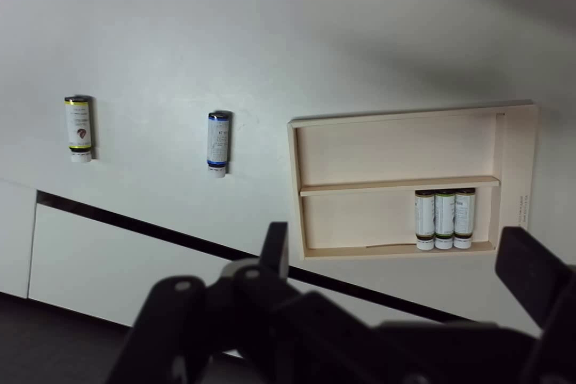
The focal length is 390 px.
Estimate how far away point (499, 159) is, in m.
0.478
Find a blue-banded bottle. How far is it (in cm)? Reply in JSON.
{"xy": [218, 141], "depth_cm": 47.4}
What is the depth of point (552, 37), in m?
0.444
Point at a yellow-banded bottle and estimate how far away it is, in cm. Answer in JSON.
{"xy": [78, 124], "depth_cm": 47.2}
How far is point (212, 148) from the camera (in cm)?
47.6
